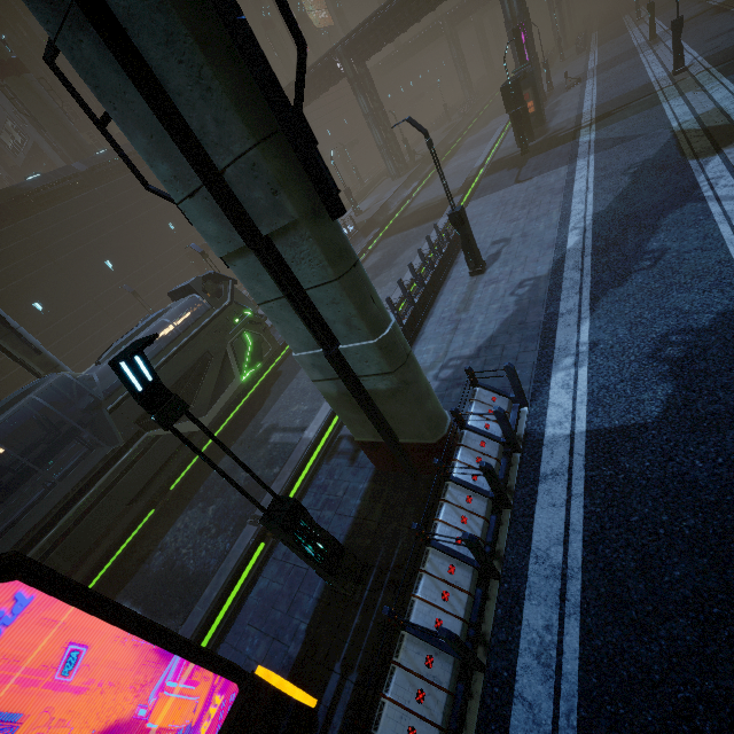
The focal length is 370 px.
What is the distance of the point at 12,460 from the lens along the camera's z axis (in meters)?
11.4

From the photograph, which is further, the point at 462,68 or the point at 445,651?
the point at 462,68

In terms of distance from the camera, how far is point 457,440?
7.20m

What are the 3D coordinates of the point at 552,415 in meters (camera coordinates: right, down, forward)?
(3.79, 1.00, 7.51)

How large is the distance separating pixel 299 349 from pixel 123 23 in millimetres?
4510

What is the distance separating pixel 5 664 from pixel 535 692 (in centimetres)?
1445

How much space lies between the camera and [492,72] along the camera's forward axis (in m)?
72.1

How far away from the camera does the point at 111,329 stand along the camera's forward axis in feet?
90.9

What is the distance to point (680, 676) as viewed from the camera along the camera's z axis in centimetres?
412

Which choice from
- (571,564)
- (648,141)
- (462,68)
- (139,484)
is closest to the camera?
(571,564)

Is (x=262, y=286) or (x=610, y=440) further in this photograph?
(x=610, y=440)

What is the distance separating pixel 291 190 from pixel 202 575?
1070 cm

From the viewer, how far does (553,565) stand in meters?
5.51

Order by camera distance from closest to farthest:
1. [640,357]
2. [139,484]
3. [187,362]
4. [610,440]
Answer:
[610,440]
[640,357]
[139,484]
[187,362]

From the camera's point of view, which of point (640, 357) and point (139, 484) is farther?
point (139, 484)

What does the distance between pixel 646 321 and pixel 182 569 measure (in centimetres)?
1399

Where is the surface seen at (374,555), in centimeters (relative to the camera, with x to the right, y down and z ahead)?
(14, 363, 706)

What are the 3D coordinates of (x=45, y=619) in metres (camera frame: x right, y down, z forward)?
(-9.78, 7.69, 11.16)

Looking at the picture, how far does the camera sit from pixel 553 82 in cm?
3750

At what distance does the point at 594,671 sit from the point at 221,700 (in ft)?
15.9

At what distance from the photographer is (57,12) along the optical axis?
405 centimetres

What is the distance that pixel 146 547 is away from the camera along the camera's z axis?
12.7 metres

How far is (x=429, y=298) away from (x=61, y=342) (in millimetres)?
26091
